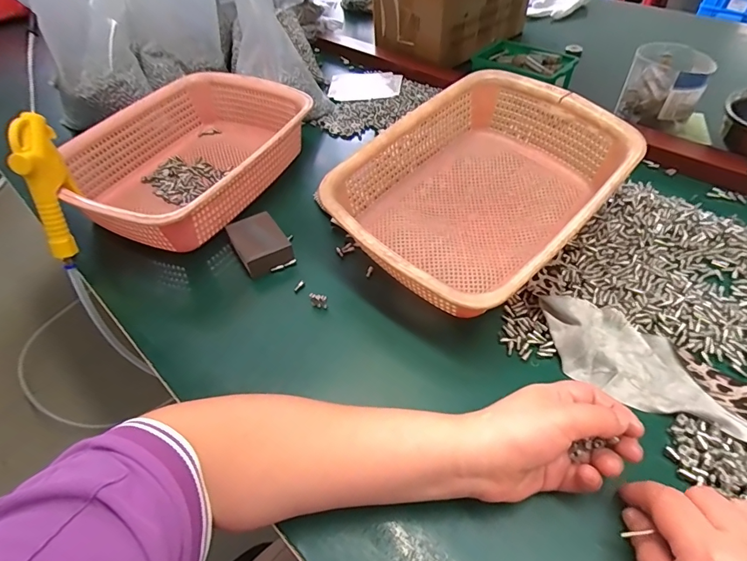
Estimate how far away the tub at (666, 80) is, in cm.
61.5
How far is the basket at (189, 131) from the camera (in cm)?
54.6
